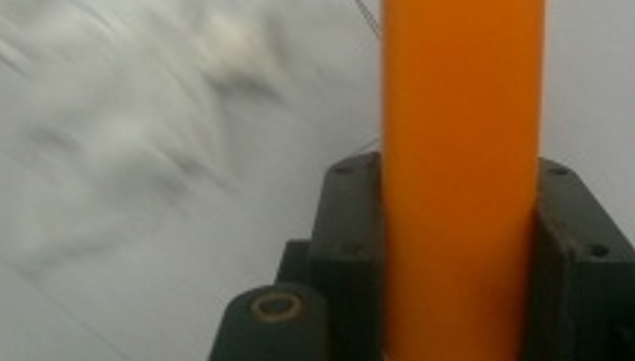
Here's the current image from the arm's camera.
How far from the camera would you say pixel (598, 219) is? Answer in a sentence. It's about 8.1cm away.
How much distance separates the camera from the handle @ (461, 114)? Tell me briefly. Depth: 8.2cm.
The handle @ (461, 114) is how far from pixel (505, 161)? Tell me briefly. About 0.9cm apart.
What's the range from the camera to pixel (493, 184)? Tell me briefly. 8.4cm from the camera.
Quick one: depth of pixel (613, 304)? Tell me briefly. 7.2cm, roughly.
Which one's nearer, pixel (237, 103) or pixel (350, 193)? Answer in a sentence. Pixel (350, 193) is the nearer one.
ok so pixel (158, 13) and pixel (505, 161), which one is further away from the camera in this shot
Tell me briefly. Probably pixel (158, 13).
